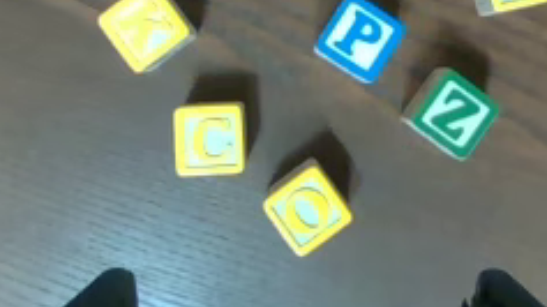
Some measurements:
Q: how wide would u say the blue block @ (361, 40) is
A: 31 millimetres.
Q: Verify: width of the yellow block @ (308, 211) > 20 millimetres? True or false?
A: True.
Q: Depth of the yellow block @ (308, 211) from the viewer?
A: 328 millimetres.
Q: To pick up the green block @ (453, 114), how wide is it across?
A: 35 millimetres.
